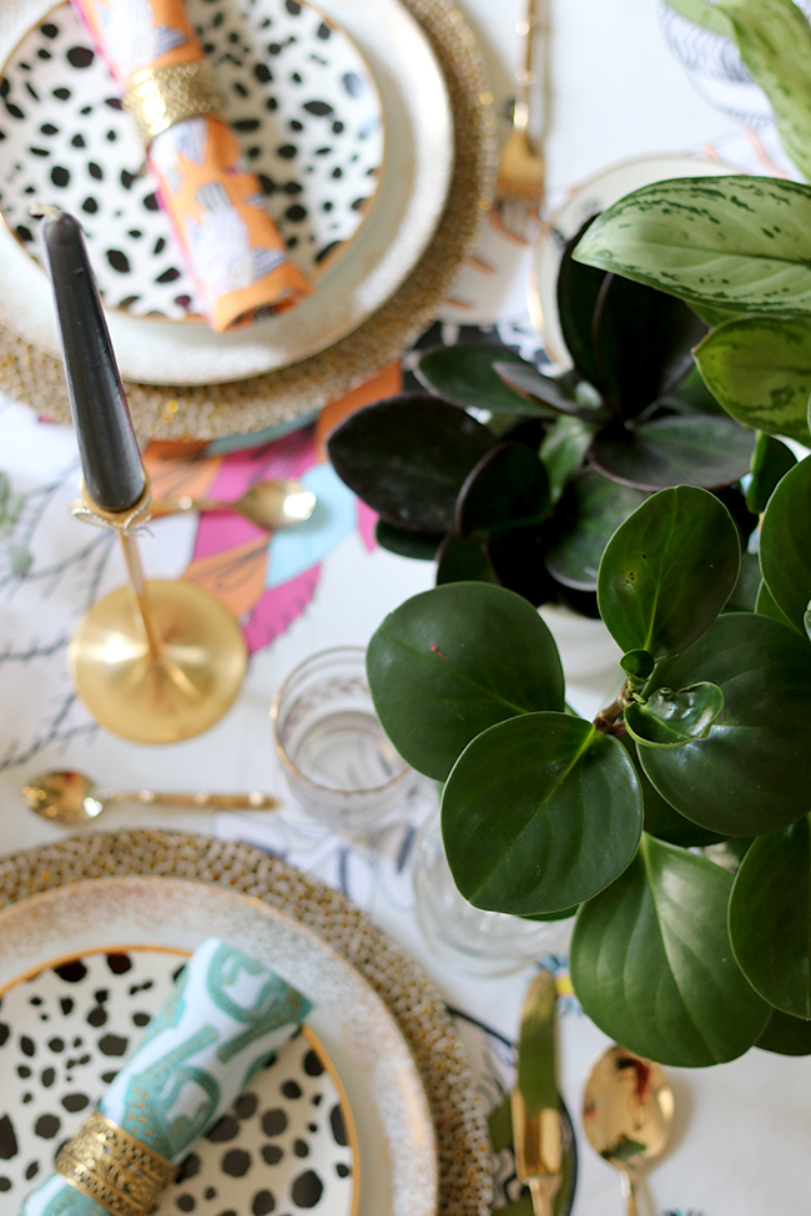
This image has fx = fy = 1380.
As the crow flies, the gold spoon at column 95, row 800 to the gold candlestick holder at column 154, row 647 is 3 inches.
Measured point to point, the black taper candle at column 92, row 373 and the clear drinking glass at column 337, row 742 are 10 inches apart.
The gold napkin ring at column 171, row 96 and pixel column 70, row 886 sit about 14 inches from each other.
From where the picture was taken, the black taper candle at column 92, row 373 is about 18 inches away.
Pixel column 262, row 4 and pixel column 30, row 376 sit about 9 inches from each other.
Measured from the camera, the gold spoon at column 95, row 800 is 24 inches away.
